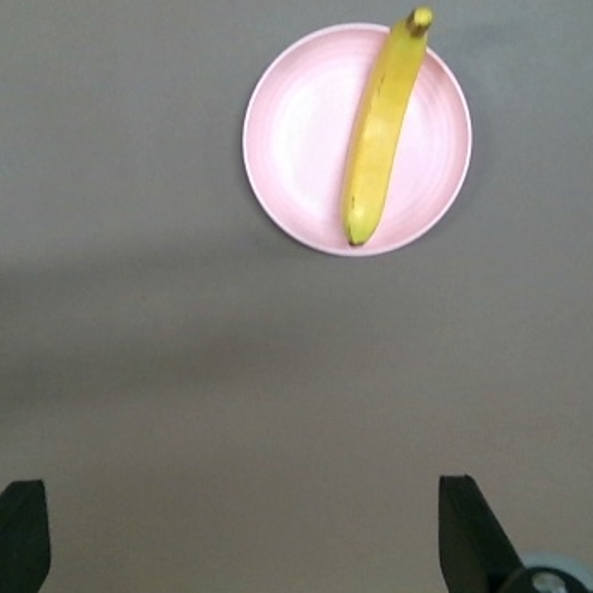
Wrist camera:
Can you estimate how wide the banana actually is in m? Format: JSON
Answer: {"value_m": 0.037}
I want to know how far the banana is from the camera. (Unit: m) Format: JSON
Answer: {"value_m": 0.547}
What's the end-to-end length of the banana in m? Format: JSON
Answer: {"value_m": 0.181}
